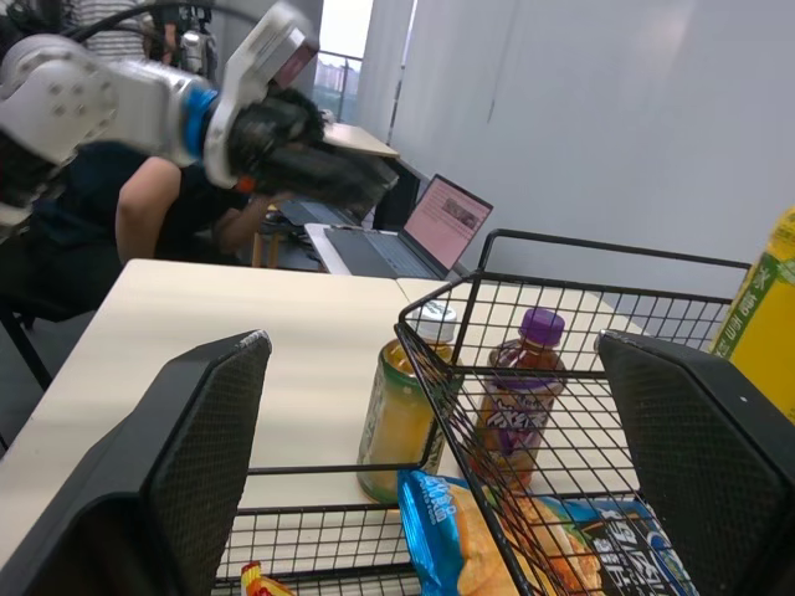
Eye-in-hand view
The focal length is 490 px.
1. Imagine a barrier running down the left edge of the frame. Which would be nearer to it sideways, the yellow bottle near <754, 335> or the laptop?
the laptop
2. Once the picture is rotated 180 degrees, which would have the smaller top-origin y pixel value, the yellow bottle near <754, 335> or the laptop?
the yellow bottle
3. If a scanner bar swept this photo starting at its right side, which would it pass over later, the cap near <542, 325> or the yellow bottle near <754, 335>?
the cap
4. Does the right half of the photo contain less or more of the cap near <542, 325> than the left half?
more
5. If a sonar at the camera pinged, whose echo would come back last, the laptop or the purple-capped bottle near <517, 400>?
the laptop
